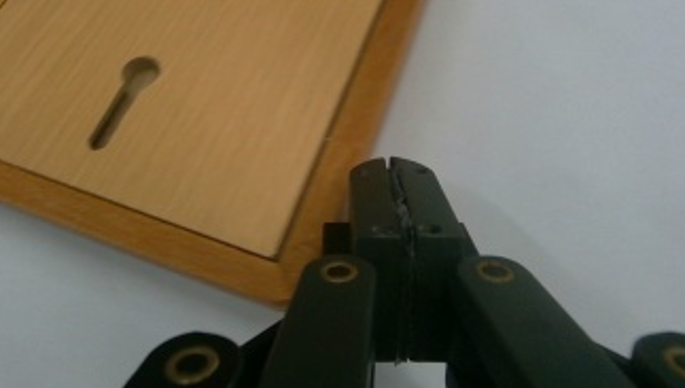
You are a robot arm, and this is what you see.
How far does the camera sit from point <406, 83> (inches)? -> 5.4 inches
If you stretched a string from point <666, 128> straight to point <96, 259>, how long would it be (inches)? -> 6.1 inches
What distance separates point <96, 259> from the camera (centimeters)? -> 11.5 centimeters
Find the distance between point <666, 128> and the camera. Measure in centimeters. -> 12.7 centimeters
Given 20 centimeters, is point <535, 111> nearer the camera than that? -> yes
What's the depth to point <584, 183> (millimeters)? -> 123 millimeters
